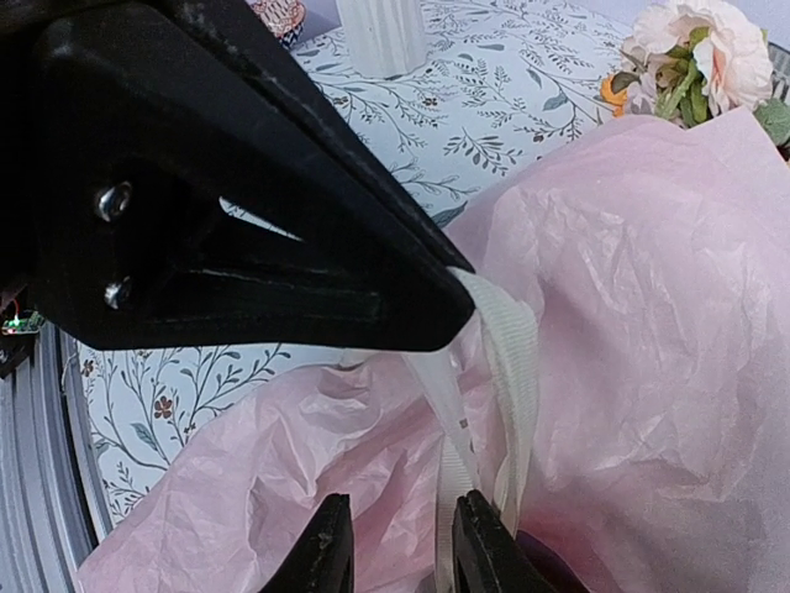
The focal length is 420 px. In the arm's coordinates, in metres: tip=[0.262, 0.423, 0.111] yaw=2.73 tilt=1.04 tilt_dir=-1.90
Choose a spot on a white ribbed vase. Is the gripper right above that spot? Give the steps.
White ribbed vase: at (385, 30)
Where the gripper would land: (426, 520)
Error right in the picture ~ -0.011 m
Error up in the picture ~ 0.391 m
Picture right, in the arm's axes = (cos(yaw), sin(yaw)) = (cos(2.73), sin(2.73)) = (-0.916, 0.400)
Picture up, in the arm's axes = (-sin(yaw), cos(yaw)) = (-0.400, -0.916)
Move = error right * picture right + error up * picture up = -0.011 * (-0.916, 0.400) + 0.391 * (-0.400, -0.916) = (-0.146, -0.363) m
Target = tip + move = (0.262, 0.423) + (-0.146, -0.363) = (0.116, 0.060) m
Distance to move = sqrt((-0.146)**2 + (-0.363)**2) = 0.391 m
Lined up (within 0.02 m)? 0.391 >= 0.02, so no
